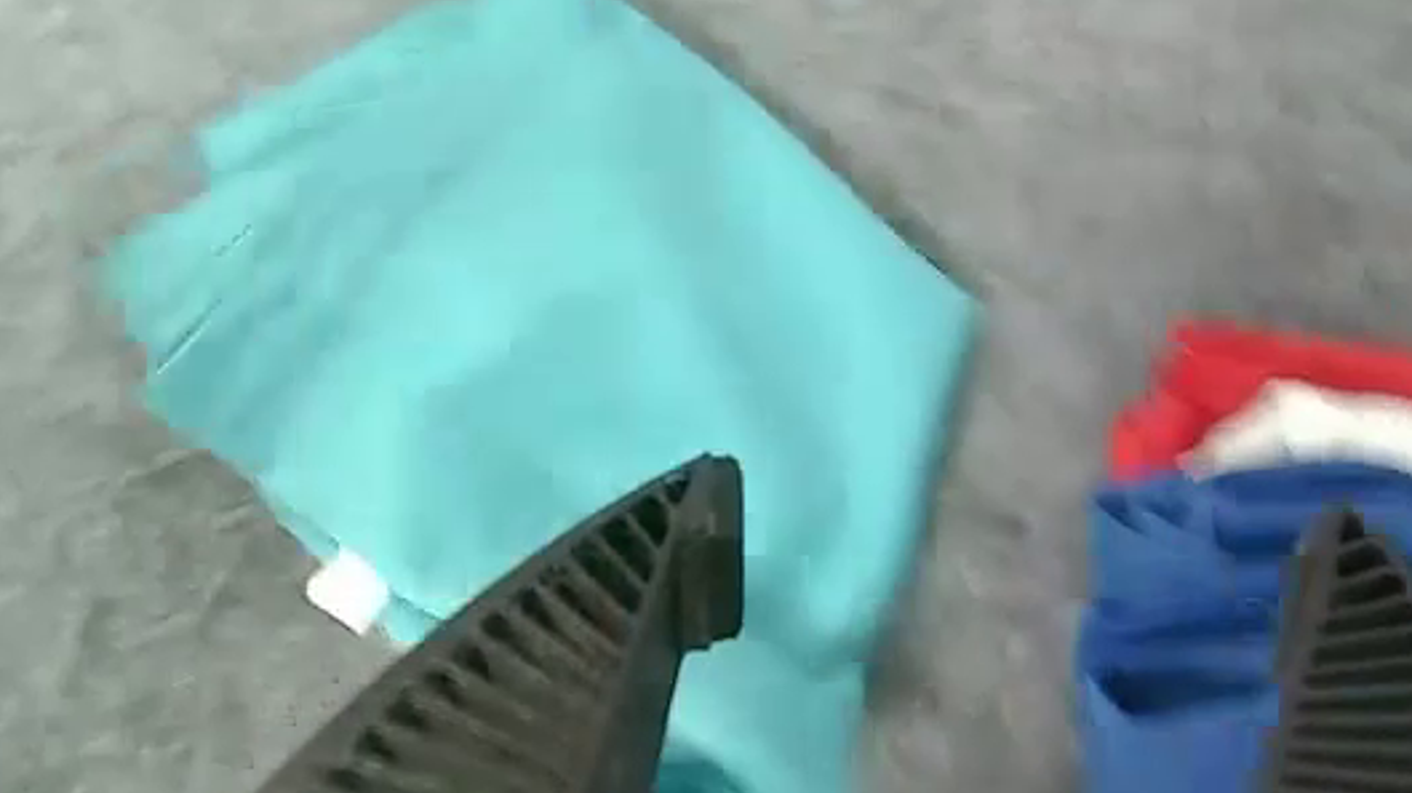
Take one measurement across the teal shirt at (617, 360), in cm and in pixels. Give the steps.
Physical size ≈ 15.1 cm
Endpoints: (394, 638), (797, 137)
Size in pixels = √((797 - 394)² + (638 - 137)²) = 643 px
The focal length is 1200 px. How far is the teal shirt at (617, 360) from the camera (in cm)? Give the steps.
Depth = focal length × physical size / size in pixels = 1200 × 15.1 / 643 = 28.2 cm
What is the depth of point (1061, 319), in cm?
30.5
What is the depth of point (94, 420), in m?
0.287
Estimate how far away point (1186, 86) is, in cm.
31.0
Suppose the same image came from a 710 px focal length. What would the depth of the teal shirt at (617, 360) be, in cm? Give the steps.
Depth = focal length × physical size / size in pixels = 710 × 15.1 / 643 = 16.7 cm
